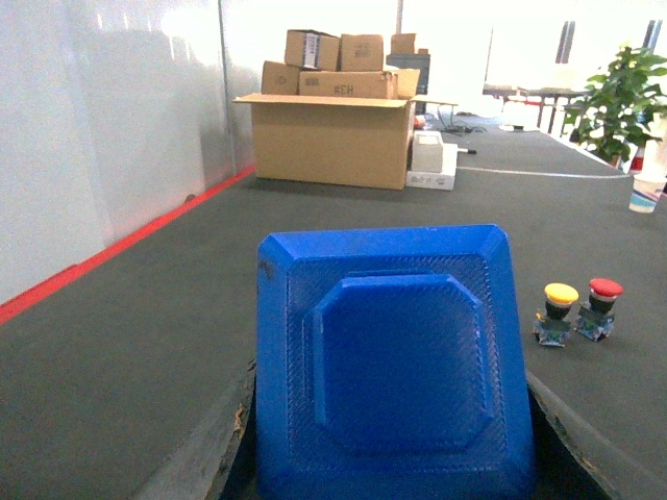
(1) Now determine: the blue bin near (392, 391) or the cardboard box near (311, 49), which is farther from the camera?
Solution: The cardboard box.
(2) From end to end, how long is the cardboard box near (311, 49), in millimeters?
Solution: ~157 millimetres.
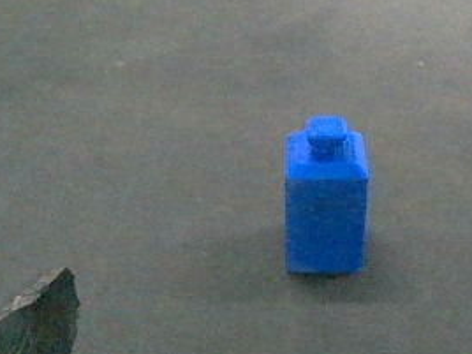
(3) From end to end, how long is the blue bin near (328, 162), in millimeters?
Solution: ~94 millimetres.
